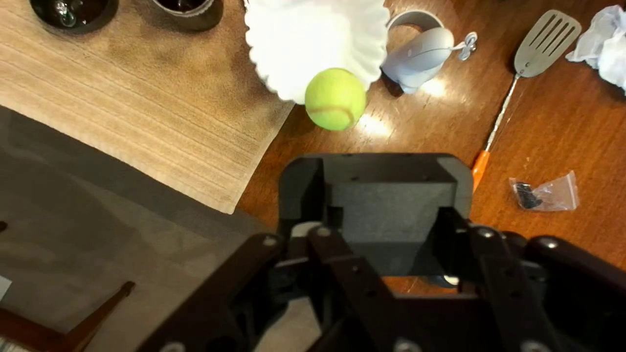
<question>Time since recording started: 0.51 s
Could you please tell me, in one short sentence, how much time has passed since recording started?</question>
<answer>0.51 s has passed since recording started.</answer>
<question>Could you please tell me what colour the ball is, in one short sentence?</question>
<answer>The ball is yellow-green.</answer>
<question>What's the range from the camera to the spot at pixel x=514, y=237? Measure in cm. Use a full sentence.</question>
<answer>The spot at pixel x=514, y=237 lies at roughly 48.7cm from the camera.</answer>
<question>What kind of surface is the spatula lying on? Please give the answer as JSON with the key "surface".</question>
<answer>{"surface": "wooden table"}</answer>
<question>Estimate depth: the spatula @ x=543, y=46. Measure in cm. Use a full sentence.</question>
<answer>From the lens, the spatula @ x=543, y=46 is about 48.8cm away.</answer>
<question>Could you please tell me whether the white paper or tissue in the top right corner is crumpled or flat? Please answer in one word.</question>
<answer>Crumpled</answer>
